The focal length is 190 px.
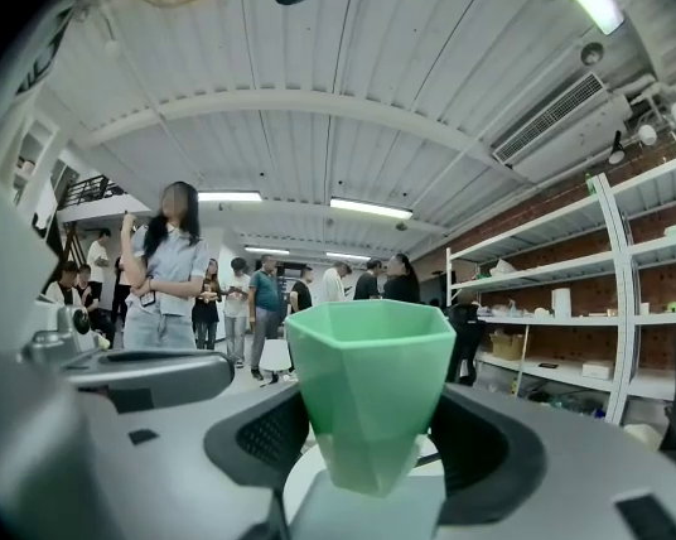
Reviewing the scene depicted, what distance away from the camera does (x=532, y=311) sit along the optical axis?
5.222ft

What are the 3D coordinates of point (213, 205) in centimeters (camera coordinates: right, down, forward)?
(-275.5, -145.8, 388.1)

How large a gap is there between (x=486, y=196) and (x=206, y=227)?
653.3 cm

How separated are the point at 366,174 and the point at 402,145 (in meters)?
0.760

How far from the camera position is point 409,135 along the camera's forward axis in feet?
6.398

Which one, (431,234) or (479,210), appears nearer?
(479,210)

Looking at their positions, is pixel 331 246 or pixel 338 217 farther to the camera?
pixel 331 246

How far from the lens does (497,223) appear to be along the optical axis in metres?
2.411

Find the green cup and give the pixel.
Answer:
(368, 372)

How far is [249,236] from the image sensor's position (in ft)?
19.169

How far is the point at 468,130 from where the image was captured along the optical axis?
1630 millimetres

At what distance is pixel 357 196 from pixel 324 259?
312.6cm

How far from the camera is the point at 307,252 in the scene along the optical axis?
612.5 centimetres

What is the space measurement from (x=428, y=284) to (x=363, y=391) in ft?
13.426

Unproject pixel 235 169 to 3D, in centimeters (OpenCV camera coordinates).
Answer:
(-167.5, -162.1, 281.4)

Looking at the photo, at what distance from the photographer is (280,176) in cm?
297.5

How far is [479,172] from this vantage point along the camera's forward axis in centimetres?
218.0

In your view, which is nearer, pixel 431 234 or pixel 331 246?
pixel 431 234
